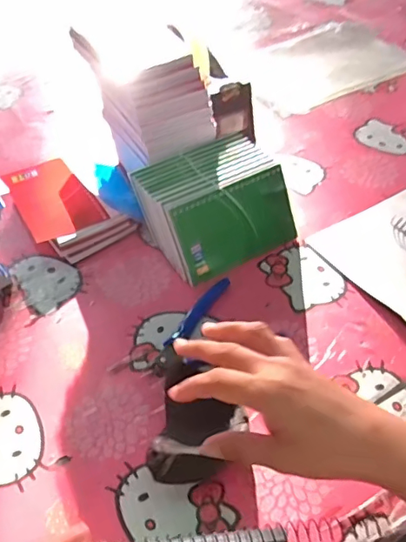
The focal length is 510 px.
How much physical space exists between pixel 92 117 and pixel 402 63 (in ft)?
1.55

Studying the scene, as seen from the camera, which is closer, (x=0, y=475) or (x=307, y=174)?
(x=0, y=475)

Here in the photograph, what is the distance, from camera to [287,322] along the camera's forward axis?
18.69 inches

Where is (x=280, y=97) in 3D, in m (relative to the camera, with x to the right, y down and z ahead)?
(0.112, -0.253, 0.770)

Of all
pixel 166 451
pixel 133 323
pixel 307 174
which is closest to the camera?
pixel 166 451

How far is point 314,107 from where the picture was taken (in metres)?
0.75

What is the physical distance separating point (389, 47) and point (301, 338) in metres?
0.59

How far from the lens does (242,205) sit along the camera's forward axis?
514 millimetres

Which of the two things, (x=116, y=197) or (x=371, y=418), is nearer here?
(x=371, y=418)

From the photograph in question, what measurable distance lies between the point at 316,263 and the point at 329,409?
0.25 metres

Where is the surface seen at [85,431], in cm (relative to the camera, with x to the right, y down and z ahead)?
(-9.4, 12.9, 39.9)

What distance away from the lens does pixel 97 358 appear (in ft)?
1.46

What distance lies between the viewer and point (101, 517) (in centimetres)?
35.5

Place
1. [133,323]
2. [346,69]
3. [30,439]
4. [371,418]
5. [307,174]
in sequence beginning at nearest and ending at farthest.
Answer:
[371,418]
[30,439]
[133,323]
[307,174]
[346,69]

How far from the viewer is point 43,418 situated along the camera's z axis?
405 mm

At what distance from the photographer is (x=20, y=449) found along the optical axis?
387 mm

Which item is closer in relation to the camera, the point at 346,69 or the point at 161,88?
the point at 161,88

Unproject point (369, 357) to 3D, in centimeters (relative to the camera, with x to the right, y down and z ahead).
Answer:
(14.6, 7.6, 45.1)

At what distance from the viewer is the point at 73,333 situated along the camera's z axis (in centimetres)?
46.3

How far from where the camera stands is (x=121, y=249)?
21.11 inches

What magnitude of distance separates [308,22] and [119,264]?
0.63 m

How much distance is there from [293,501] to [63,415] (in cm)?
19.2

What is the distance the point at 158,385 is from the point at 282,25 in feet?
2.40
